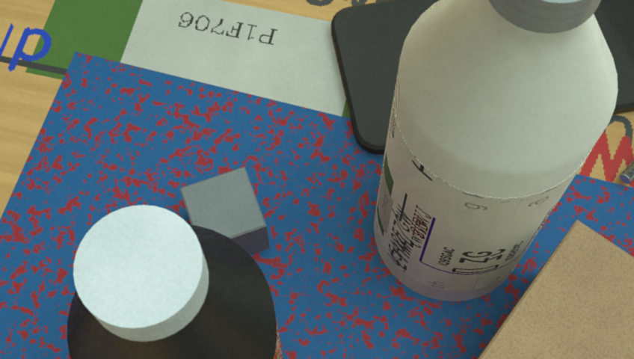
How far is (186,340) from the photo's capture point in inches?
8.81

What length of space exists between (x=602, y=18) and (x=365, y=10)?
4.44 inches

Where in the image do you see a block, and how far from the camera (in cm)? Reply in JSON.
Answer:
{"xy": [228, 209], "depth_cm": 36.3}

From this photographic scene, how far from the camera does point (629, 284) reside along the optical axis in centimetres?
31.1

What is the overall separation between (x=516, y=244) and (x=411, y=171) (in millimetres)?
58

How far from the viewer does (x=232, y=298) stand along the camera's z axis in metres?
0.24

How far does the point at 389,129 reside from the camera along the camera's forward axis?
302 mm

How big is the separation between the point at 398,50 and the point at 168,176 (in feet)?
0.40

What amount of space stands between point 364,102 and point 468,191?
0.14m

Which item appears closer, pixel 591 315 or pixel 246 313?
pixel 246 313

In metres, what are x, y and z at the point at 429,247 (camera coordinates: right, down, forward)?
(0.041, 0.025, 0.327)

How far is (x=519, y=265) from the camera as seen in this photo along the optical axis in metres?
0.38

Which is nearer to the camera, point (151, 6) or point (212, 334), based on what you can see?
point (212, 334)

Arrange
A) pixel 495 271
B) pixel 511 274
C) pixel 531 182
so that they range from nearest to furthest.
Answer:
pixel 531 182 → pixel 495 271 → pixel 511 274

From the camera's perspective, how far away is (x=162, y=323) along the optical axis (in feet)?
0.67

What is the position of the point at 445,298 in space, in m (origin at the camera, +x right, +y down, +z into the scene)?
(0.054, 0.050, 0.374)

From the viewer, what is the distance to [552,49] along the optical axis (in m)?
0.23

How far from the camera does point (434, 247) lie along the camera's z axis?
0.33 m
